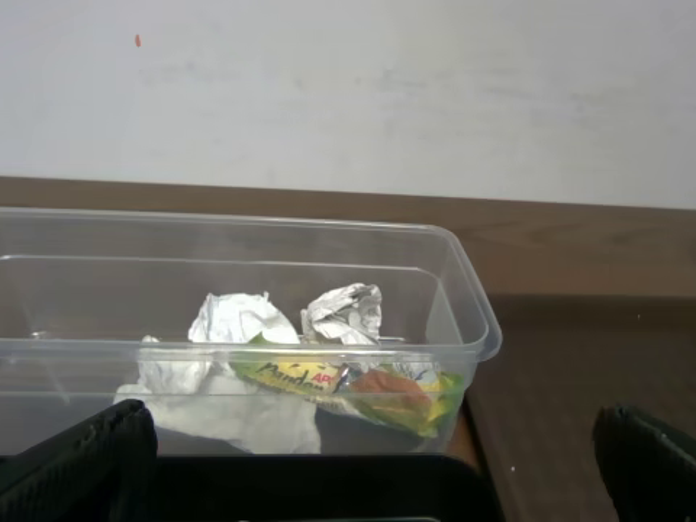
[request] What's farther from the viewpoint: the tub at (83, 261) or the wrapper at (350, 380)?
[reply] the tub
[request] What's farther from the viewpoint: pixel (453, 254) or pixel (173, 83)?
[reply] pixel (173, 83)
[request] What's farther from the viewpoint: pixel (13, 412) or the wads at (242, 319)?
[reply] the wads at (242, 319)
